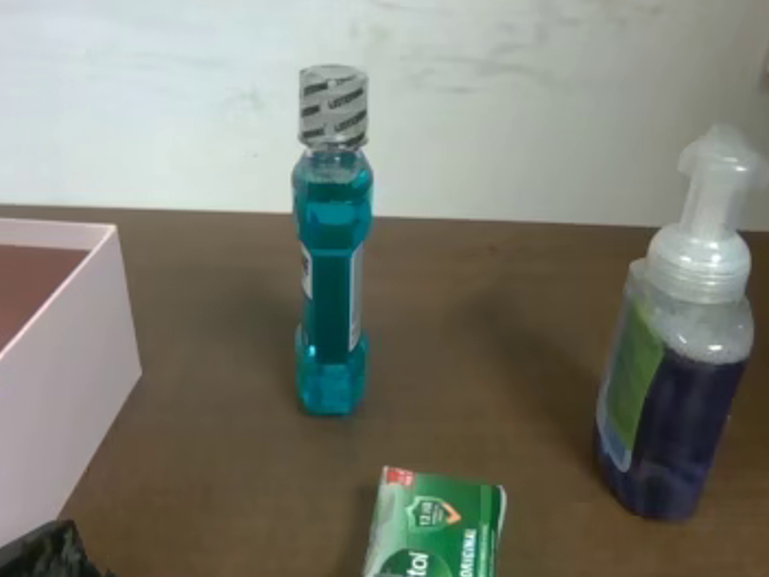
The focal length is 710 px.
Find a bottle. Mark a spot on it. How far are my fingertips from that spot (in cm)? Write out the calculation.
Where the fingertips would meet: pixel (426, 559), depth ≈ 9.5 cm
Bottle: pixel (684, 335), depth ≈ 29.5 cm
Ahead = object depth - fingertip depth = 29.5 - 9.5 = 20.0 cm
Right of the fingertips ≈ 10.7 cm
Down from the fingertips ≈ -2.0 cm
Total distance = √(ahead² + right² + down²) = √(20.0² + 10.7² + (-2.0)²) = 22.8 cm
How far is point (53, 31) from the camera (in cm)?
53.9
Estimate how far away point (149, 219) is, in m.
0.596
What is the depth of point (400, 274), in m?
0.537
